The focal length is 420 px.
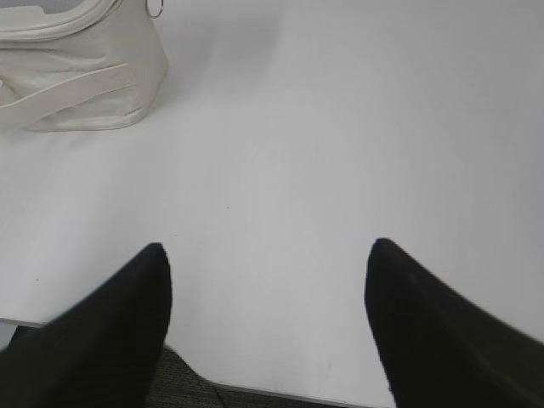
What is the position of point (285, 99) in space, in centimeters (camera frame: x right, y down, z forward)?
(1.2, -9.8, 45.9)

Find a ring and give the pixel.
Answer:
(155,8)

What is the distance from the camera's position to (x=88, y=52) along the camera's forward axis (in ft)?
1.19

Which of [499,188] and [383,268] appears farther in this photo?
[499,188]

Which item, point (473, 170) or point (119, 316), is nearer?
point (119, 316)

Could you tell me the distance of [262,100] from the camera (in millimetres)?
463

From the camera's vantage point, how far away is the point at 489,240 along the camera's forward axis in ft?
1.09

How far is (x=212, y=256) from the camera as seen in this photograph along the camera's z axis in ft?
1.16

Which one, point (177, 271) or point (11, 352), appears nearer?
point (11, 352)

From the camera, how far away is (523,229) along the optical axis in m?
0.34

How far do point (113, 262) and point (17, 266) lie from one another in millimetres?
89

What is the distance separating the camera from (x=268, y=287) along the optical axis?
330 millimetres

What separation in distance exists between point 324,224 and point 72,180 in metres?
0.26

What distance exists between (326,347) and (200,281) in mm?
113

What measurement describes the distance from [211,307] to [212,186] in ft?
0.39

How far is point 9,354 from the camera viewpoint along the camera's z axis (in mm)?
69

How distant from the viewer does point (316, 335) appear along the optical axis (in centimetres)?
30.0

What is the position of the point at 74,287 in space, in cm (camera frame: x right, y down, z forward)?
(-16.7, 8.3, 35.1)
